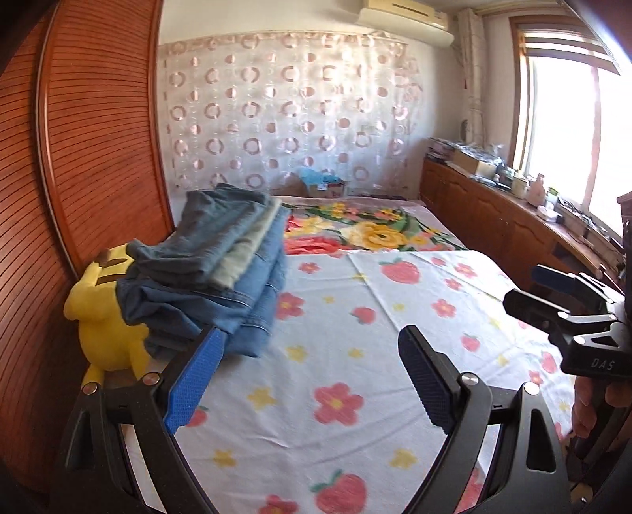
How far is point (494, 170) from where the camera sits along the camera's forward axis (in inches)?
54.33

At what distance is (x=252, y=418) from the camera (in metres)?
0.205

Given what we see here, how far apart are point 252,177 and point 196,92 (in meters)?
0.921

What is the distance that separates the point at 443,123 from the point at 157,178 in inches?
92.54

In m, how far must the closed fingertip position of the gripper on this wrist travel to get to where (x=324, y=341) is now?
0.162

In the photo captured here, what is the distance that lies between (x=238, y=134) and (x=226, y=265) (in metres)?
1.865

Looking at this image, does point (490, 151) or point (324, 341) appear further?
point (490, 151)

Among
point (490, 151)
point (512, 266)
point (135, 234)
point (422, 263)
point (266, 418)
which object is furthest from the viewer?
point (490, 151)

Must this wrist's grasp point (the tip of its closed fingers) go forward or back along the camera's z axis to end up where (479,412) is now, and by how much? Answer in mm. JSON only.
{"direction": "back", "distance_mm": 82}

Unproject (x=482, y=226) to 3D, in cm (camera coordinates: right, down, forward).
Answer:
(122.9, -28.4, 140.0)

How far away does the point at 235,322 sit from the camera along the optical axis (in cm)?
24.3

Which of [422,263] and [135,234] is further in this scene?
[135,234]

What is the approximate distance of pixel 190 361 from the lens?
0.253ft

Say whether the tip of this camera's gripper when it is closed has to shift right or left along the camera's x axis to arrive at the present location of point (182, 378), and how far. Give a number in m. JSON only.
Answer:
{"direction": "left", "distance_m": 0.043}

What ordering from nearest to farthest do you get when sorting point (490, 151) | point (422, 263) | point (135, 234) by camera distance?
point (422, 263) → point (135, 234) → point (490, 151)

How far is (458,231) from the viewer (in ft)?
5.494

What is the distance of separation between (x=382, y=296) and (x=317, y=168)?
1826 mm

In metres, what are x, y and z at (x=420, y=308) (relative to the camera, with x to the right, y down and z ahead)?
(0.163, 0.062, 0.327)

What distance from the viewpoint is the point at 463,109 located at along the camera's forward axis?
162.6 cm

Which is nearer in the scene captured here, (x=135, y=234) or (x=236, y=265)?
(x=236, y=265)

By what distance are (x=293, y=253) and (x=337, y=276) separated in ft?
1.764

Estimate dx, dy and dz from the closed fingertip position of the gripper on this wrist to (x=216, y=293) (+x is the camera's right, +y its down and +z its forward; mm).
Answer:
(-96, -7, 110)

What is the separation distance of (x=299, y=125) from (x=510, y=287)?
187.1 cm

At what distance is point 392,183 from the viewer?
2.052 m

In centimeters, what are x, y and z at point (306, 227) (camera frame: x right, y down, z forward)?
(-1.1, -17.7, 111.9)

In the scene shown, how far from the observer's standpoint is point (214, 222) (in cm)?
32.7

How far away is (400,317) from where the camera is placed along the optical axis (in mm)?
313
